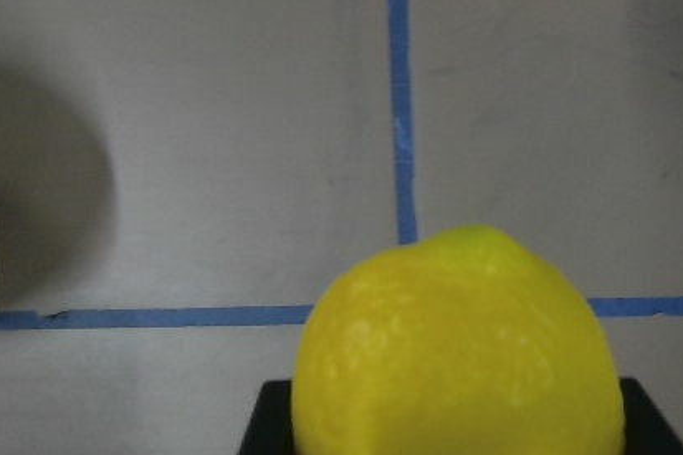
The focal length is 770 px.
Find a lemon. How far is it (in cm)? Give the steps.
Pixel: (460, 406)
Endpoints: (293, 382), (617, 382)
Size in pixels = 617 − 293 = 324 px
Real size ≈ 6.0 cm
Depth = focal length × real size / size in pixels = 770 × 6.0 / 324 = 14.3 cm
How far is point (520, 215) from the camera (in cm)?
37.4
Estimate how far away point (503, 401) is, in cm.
13.1
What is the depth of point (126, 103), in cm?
37.1
